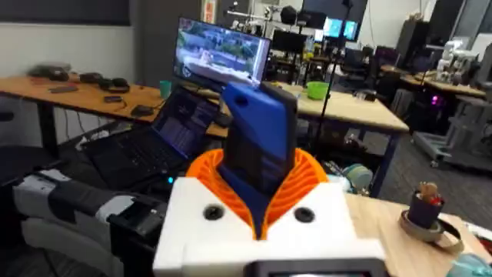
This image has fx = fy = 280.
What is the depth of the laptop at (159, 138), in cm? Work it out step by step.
Real span ≈ 41.8 cm
Endpoints: (101, 175), (216, 104)
Span in pixels = √((216 - 101)² + (175 - 104)²) = 135 px
Depth = focal length × real span / span in pixels = 280 × 41.8 / 135 = 86.7 cm
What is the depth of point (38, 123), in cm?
228.6
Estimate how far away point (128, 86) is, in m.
2.011
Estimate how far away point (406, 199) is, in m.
2.716
